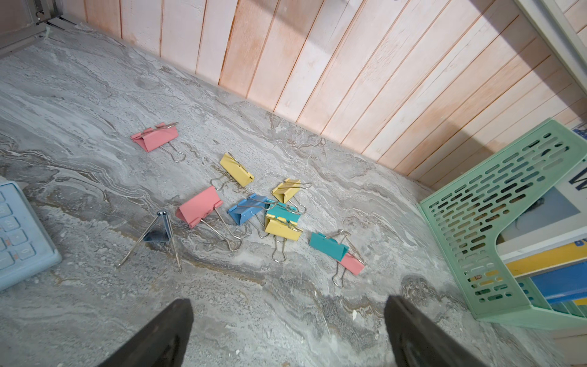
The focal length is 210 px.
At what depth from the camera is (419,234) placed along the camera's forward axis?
0.46m

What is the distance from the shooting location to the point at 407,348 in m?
0.08

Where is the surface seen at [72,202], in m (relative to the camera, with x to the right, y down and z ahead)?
(-0.206, 0.013, 0.195)

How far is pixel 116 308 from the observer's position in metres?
0.17

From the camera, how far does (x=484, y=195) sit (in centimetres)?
42.5

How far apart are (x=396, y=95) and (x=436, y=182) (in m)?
0.37

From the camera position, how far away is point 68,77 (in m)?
0.27

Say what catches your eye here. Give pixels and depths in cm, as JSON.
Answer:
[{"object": "loose binder clips", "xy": [251, 211], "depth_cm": 26.8}, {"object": "dark blue clip", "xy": [155, 237], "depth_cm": 20.0}]

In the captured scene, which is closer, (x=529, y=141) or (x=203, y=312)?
(x=203, y=312)

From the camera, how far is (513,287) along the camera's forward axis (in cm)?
35.2

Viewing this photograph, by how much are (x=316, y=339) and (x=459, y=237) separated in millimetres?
403

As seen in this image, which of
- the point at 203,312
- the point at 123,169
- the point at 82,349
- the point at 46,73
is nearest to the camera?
the point at 82,349

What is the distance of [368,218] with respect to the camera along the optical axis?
1.331 feet

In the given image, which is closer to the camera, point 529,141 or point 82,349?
point 82,349

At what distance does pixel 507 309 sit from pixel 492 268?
0.06 m

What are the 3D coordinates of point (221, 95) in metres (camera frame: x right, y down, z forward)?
(-0.132, -0.169, 0.406)

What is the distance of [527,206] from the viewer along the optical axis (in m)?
0.36

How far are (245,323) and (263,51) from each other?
44.3 centimetres
